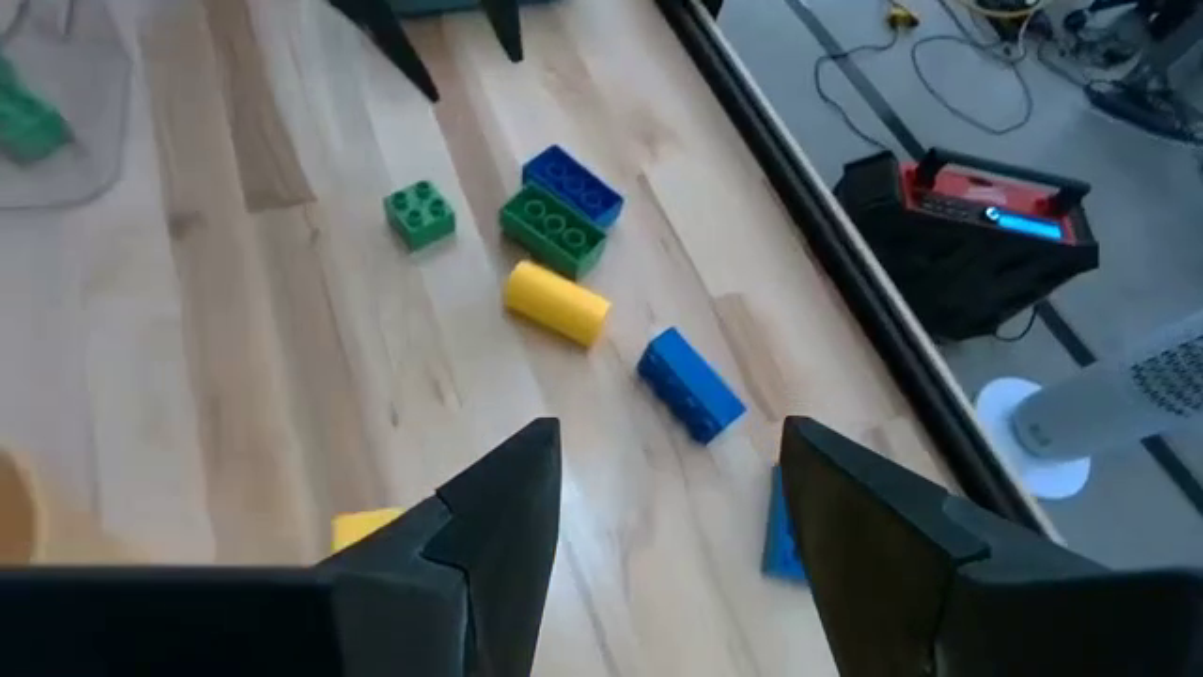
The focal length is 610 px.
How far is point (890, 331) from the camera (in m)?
0.407
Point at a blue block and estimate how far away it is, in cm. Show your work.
Location: (690, 384)
Edges: (651, 341), (725, 429)
Apparent size = sqrt((725 - 651)**2 + (429 - 341)**2) = 115 px
Actual size ~ 6.4 cm
Depth = focal length * actual size / apparent size = 610 * 6.4 / 115 = 33.9 cm
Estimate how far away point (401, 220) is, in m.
0.371
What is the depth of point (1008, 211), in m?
1.245
